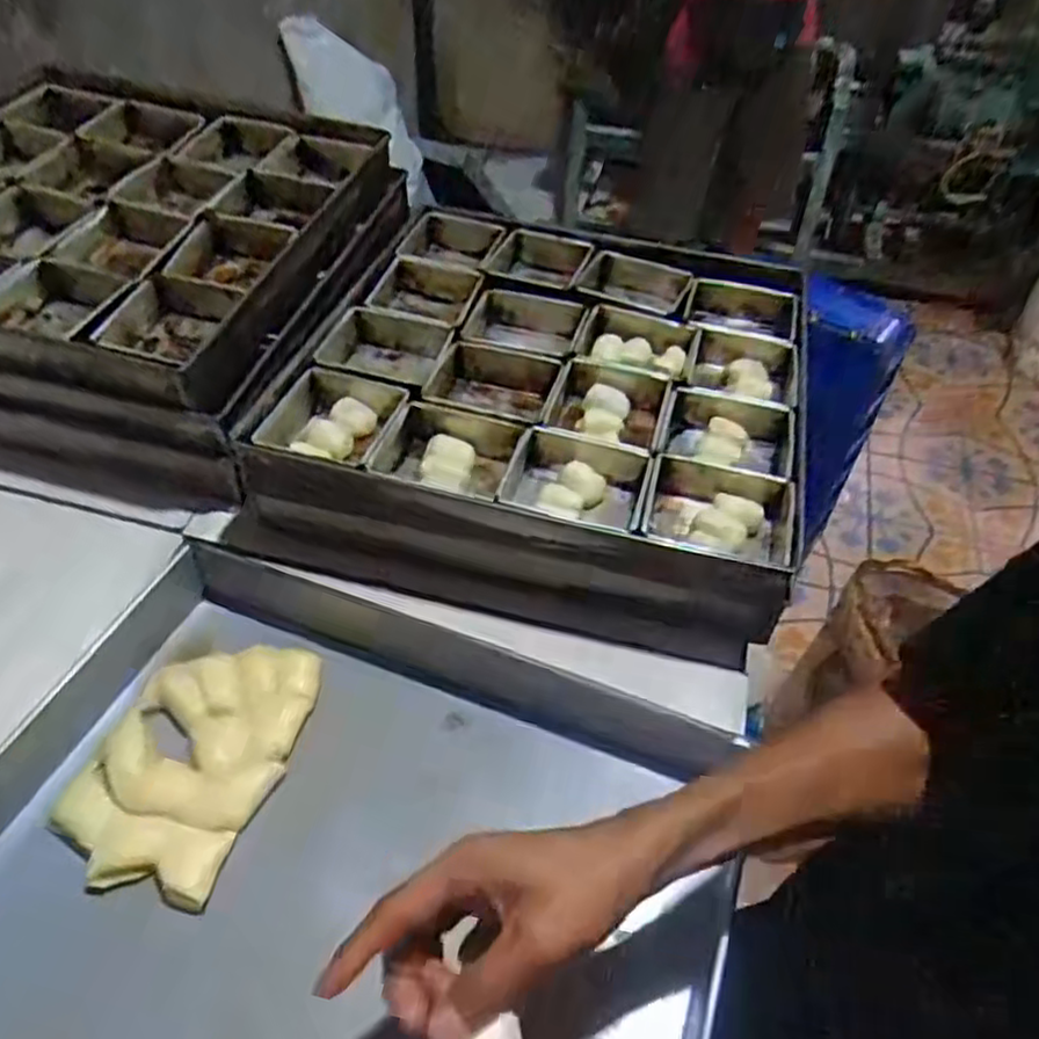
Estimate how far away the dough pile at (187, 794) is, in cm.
54.6
